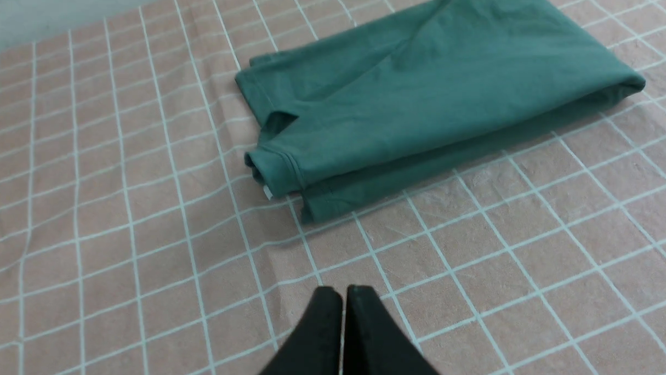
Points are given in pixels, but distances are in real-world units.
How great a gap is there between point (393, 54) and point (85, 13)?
0.45 metres

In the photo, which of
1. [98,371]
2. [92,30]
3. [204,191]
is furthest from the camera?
[92,30]

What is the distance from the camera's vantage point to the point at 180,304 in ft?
1.29

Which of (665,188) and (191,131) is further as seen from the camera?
(191,131)

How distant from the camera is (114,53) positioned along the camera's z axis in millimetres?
623

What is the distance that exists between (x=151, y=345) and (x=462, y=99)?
12.45 inches

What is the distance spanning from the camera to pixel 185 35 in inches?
24.59

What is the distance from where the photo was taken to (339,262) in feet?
1.29

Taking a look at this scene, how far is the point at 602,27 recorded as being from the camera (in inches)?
19.89

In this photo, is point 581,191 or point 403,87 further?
point 403,87

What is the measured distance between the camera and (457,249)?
38.5 centimetres

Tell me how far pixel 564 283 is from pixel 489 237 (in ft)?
0.20

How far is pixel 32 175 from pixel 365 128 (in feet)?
1.15

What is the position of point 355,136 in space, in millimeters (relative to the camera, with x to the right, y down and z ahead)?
(18, -42, 407)

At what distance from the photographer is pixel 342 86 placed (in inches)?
19.42

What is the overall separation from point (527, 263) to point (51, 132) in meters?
0.50

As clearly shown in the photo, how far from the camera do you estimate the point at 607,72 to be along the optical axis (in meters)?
0.42

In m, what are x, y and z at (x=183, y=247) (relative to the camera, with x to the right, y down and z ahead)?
(-0.128, 0.052, 0.426)

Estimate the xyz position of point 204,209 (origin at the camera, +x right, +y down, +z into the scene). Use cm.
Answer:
(-11.7, 2.0, 44.8)

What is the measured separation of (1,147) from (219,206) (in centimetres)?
28.5

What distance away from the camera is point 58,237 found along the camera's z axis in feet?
1.48

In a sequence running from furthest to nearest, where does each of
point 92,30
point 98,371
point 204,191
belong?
point 92,30 → point 204,191 → point 98,371

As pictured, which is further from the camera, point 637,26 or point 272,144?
point 637,26
